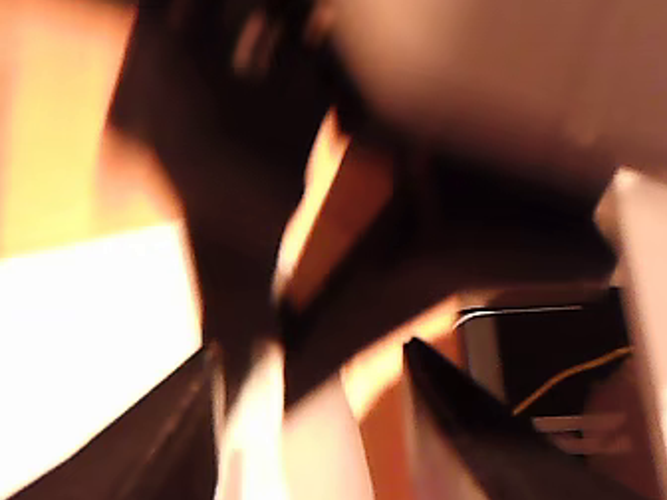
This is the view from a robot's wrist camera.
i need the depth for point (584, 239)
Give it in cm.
13.2
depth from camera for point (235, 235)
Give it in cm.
13.9
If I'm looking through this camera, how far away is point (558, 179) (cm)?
13.5
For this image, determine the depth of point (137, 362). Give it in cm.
43.3
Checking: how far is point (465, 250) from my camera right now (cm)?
13.1
